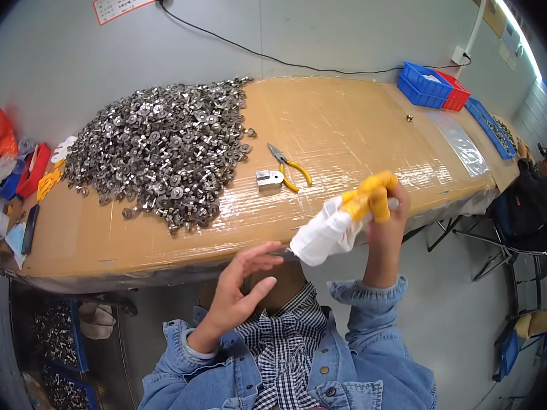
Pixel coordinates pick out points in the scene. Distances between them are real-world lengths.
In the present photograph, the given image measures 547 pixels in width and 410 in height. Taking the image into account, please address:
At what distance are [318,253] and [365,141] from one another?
32.3 centimetres

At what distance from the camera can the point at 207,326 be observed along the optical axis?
25.9 cm

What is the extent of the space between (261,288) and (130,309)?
96.7cm

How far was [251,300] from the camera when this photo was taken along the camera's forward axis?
0.851 ft

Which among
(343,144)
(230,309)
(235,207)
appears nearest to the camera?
(230,309)

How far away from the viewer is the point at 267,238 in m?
0.346

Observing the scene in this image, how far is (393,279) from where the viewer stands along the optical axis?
281 mm

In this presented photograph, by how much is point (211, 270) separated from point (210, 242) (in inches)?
2.11

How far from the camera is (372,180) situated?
219 millimetres

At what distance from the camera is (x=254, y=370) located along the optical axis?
0.801 ft

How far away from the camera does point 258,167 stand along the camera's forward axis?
1.318ft

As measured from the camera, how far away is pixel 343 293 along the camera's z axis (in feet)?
1.158

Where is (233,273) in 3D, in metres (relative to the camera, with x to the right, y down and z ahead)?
(-0.051, 0.089, 0.259)

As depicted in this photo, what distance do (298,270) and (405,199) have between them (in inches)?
14.94

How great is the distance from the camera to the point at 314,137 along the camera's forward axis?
444 millimetres

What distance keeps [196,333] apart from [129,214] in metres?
0.251

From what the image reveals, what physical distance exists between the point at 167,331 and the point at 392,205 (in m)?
0.423

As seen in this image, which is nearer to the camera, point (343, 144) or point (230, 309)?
point (230, 309)

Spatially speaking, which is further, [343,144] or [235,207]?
[343,144]

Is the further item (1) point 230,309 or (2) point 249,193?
(2) point 249,193

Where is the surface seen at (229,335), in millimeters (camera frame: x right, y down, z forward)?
(-91, 276, 377)

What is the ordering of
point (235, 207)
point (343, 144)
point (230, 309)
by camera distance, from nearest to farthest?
point (230, 309) < point (235, 207) < point (343, 144)

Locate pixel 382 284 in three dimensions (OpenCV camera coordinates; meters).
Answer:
(0.172, 0.123, 0.280)
